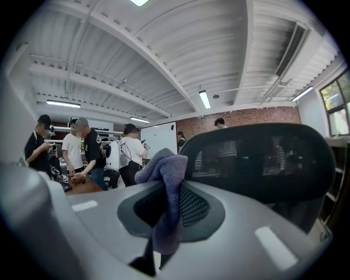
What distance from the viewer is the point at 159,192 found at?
77 millimetres

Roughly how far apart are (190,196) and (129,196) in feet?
0.19

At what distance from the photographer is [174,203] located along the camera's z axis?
8.3cm

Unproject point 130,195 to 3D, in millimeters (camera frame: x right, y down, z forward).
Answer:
(-35, 49, 54)

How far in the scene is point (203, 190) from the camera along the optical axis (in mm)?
65

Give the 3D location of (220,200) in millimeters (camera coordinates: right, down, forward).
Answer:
(36, 50, 49)

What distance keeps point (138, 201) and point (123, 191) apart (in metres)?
0.02

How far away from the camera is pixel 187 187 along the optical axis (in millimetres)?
75

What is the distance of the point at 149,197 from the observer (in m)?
0.06

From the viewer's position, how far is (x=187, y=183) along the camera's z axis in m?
0.08

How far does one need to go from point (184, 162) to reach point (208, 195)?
0.04 meters

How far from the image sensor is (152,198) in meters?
0.07

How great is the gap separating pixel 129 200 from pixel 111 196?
0.01 meters

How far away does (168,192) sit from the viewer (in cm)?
8.5

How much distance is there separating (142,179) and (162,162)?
0.118ft

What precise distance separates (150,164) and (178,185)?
0.04 metres

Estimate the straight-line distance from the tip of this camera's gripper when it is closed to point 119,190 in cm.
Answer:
6.4

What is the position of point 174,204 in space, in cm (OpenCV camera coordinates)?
(0.1, 8.4, 8.3)

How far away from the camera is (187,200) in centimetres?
7.4
